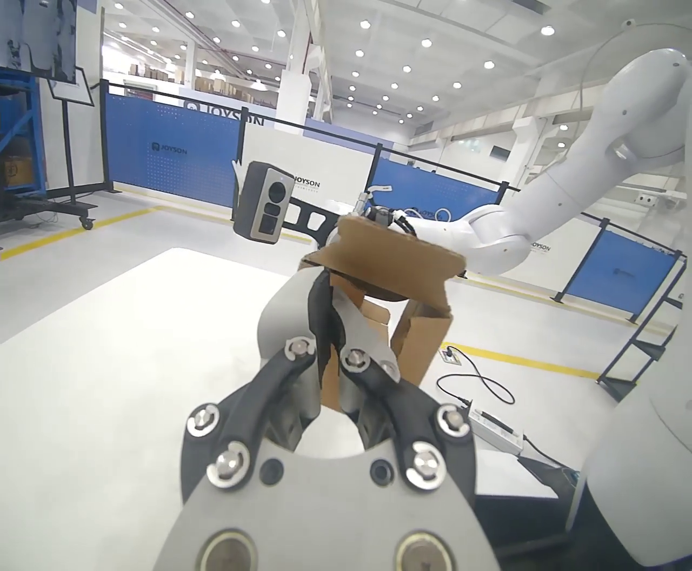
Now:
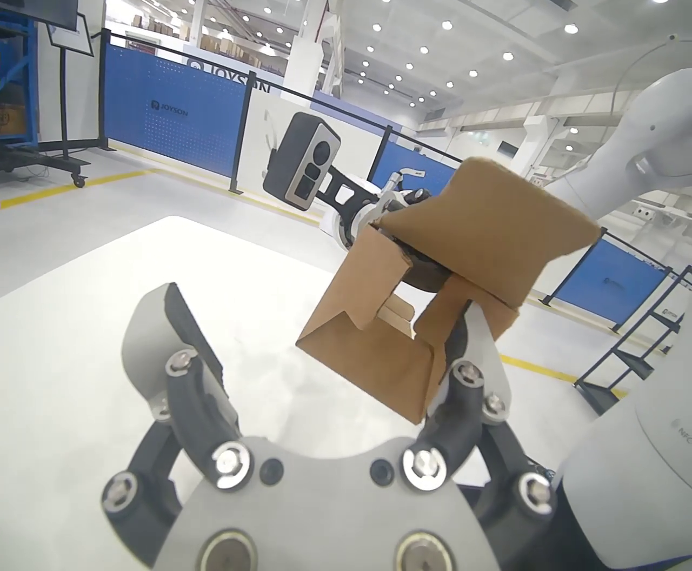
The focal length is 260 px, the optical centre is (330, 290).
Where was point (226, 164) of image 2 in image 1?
[227, 195]
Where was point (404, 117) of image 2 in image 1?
[395, 133]
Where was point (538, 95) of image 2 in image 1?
[524, 98]
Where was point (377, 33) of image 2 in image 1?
[360, 59]
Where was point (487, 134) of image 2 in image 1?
[478, 141]
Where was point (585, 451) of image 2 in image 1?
[605, 447]
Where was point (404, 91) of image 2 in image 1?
[392, 110]
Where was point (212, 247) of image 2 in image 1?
[212, 274]
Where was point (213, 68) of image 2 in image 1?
[208, 107]
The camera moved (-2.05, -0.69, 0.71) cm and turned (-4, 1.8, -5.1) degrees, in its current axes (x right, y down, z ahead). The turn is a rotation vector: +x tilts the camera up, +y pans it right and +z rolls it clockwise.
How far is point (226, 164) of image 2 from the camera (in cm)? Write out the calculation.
Match in image 1: (227, 195)
Lens distortion: small
Corrected for the turn = (227, 195) rotated by (4, -1.8, 5.1) degrees = (224, 163)
Shift in x = 224 - 226 = -2 px, too small to triangulate
Depth by eye ~ 281.8 cm
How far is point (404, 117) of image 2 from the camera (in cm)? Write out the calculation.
Match in image 1: (395, 133)
Lens distortion: small
Corrected for the turn = (395, 133) rotated by (4, -1.8, 5.1) degrees = (404, 115)
Shift in y = 115 - 117 = -2 px, too small to triangulate
Depth by eye ~ 591.3 cm
